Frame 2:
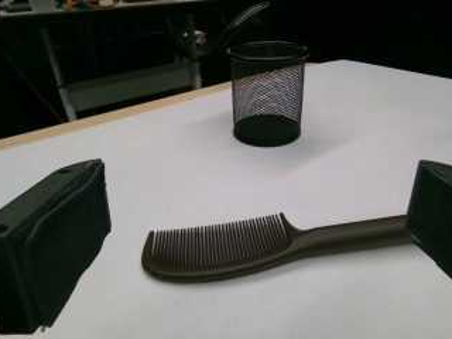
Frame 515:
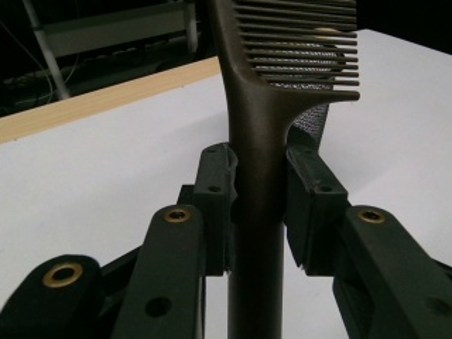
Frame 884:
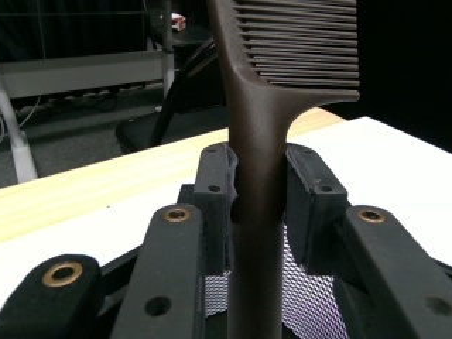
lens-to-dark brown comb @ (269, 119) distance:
0.100 m
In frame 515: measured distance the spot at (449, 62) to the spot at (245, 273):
0.535 m
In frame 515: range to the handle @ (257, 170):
0.100 m
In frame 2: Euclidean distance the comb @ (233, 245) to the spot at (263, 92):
0.171 m
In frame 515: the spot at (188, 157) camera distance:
0.300 m
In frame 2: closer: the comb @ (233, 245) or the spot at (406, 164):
the comb @ (233, 245)
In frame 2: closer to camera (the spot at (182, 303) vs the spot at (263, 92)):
the spot at (182, 303)
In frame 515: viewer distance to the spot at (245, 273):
0.098 m
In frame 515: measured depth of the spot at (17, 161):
0.297 m
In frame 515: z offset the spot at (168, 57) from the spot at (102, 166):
1.796 m
